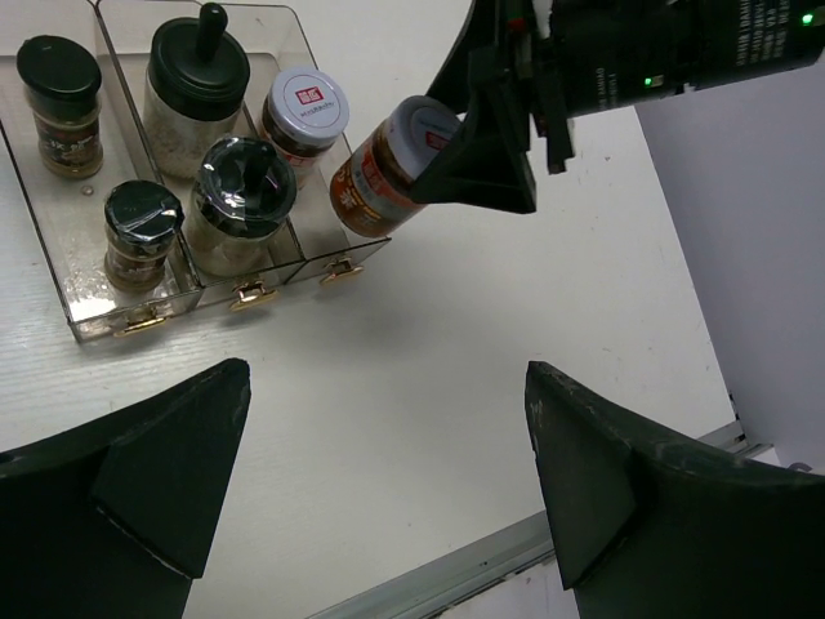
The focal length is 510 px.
Input: Is the black-capped jar at (145, 213) left or right of the gripper, and by how much in centimetres? Number only. Positive means right.
Output: -14.6
Input: What is the depth gap between the gripper fingertips and the black-capped jar at (145, 213), along the approach direction only in centimetres? Number only.
Output: 14.7
